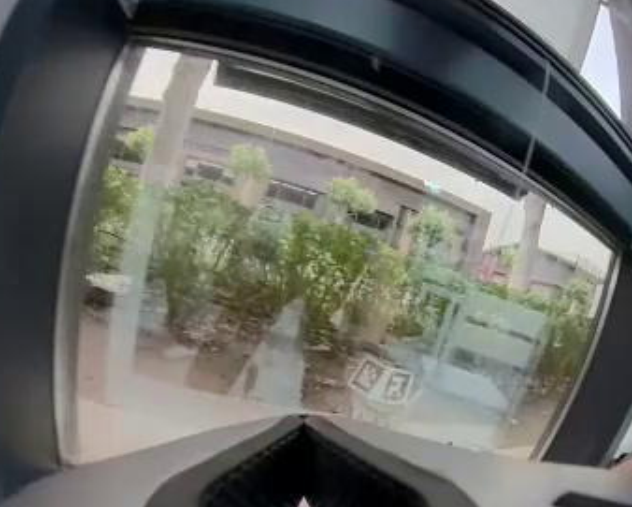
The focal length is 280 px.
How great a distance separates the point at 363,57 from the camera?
0.711 feet

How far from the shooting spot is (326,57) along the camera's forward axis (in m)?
0.230

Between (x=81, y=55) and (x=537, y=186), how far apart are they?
502 millimetres

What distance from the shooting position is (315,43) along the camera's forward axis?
0.216 metres

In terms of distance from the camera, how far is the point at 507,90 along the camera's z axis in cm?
22.5

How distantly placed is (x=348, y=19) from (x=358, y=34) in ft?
0.047

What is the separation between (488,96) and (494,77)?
0.022 m

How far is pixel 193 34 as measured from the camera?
219 mm

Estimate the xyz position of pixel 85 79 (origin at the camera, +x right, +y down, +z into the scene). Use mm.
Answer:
(-185, -148, 174)

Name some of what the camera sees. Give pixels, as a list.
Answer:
- window glass [322,311]

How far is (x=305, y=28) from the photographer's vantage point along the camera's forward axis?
0.197m

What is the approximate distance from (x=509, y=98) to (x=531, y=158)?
8.6 centimetres

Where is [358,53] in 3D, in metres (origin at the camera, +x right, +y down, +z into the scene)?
(0.036, -0.168, 0.214)

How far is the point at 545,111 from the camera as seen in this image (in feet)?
0.774

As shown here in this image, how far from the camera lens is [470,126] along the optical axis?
0.873ft
